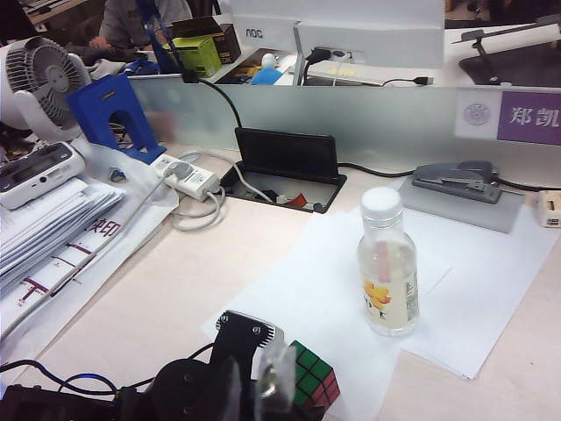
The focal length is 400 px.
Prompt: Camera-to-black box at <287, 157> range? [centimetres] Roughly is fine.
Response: It's about 80 cm away.

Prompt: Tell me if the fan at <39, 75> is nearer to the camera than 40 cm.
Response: no

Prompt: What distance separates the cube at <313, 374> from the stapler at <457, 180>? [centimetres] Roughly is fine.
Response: ~40 cm

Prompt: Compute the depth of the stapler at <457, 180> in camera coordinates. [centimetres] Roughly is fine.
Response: I'd estimate 64 cm.

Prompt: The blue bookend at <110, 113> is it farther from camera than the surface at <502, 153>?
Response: yes

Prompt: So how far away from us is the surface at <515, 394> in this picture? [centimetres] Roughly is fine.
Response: Roughly 42 cm from the viewpoint.

